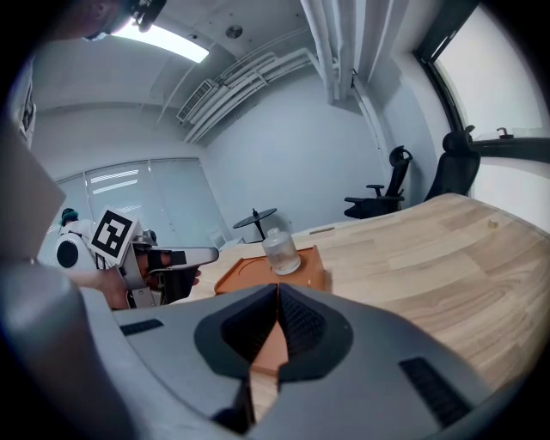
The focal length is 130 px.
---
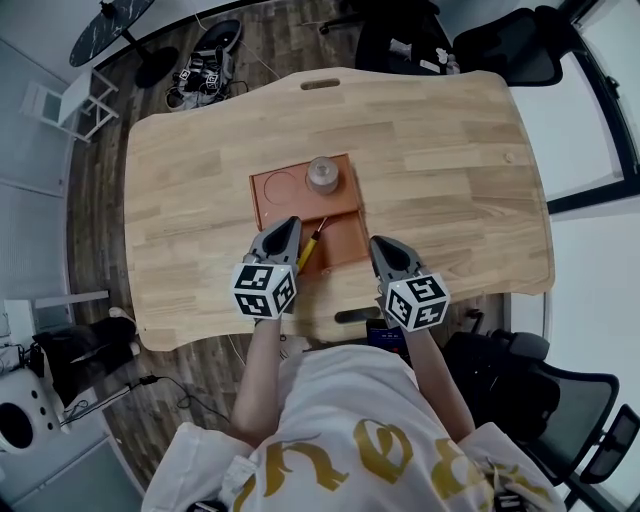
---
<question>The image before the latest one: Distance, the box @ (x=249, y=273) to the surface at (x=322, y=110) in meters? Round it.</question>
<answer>Looks like 2.3 m.</answer>
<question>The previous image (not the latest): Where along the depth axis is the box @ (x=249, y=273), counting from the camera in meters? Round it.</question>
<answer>About 0.3 m from the camera.</answer>
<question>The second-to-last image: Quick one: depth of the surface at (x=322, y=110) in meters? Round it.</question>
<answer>1.6 m.</answer>
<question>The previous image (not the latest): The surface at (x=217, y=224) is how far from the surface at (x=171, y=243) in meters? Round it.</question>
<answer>About 1.0 m.</answer>
